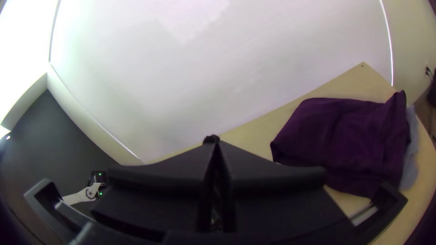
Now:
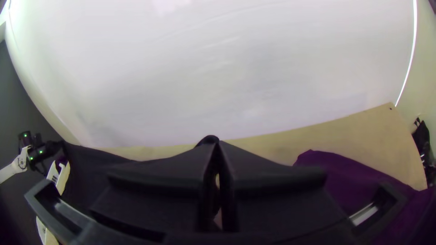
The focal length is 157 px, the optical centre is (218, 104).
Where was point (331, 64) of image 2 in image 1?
[314, 53]
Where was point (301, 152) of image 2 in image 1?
[304, 106]
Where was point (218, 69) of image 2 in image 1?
[250, 77]
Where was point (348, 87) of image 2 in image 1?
[334, 63]
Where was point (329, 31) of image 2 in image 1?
[304, 34]
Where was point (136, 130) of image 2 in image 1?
[203, 133]
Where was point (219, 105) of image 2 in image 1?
[256, 99]
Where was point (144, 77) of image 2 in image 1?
[207, 93]
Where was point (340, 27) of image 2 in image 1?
[311, 28]
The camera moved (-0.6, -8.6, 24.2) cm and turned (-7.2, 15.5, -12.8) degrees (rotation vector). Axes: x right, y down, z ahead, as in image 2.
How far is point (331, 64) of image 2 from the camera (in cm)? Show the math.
In image 1: (314, 53)
Lens distortion: too large to triangulate
Depth ≈ 28.4 cm
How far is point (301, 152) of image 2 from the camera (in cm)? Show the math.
In image 1: (304, 106)
Lens distortion: too large to triangulate
Depth ≈ 22.9 cm
